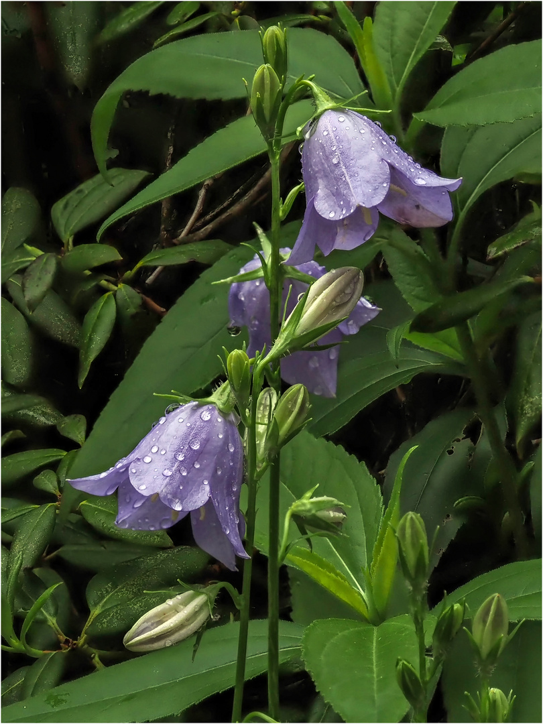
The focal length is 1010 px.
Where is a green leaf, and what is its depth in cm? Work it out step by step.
Pixel: (222, 73)
Opposite edges: (100, 99), (345, 51)
Span in the image = √((345 − 100)² + (99 − 51)²) = 250 px
True span ≈ 7.1 cm
Distance from the camera = focal length × true span ÷ span in the image = 1010 × 7.1 ÷ 250 = 28.7 cm
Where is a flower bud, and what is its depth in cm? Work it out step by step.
Pixel: (169, 622)
Opposite edges: (125, 645), (208, 600)
Span in the image = √((208 − 125)² + (645 − 600)²) = 94 px
True span ≈ 2.0 cm
Distance from the camera = focal length × true span ÷ span in the image = 1010 × 2.0 ÷ 94 = 21.5 cm
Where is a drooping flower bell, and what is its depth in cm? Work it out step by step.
Pixel: (183, 480)
Opposite edges: (70, 480), (238, 493)
Span in the image = √((238 − 70)² + (493 − 480)²) = 169 px
True span ≈ 3.7 cm
Distance from the camera = focal length × true span ÷ span in the image = 1010 × 3.7 ÷ 169 = 22.1 cm
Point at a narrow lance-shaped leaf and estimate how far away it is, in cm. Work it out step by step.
Pixel: (96, 332)
Opposite edges: (78, 385), (109, 291)
Span in the image = √((109 − 78)² + (385 − 291)²) = 99 px
True span ≈ 3.0 cm
Distance from the camera = focal length × true span ÷ span in the image = 1010 × 3.0 ÷ 99 = 30.6 cm
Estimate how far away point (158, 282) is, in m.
0.334
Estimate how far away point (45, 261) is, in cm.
31.5
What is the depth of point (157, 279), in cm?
33.4
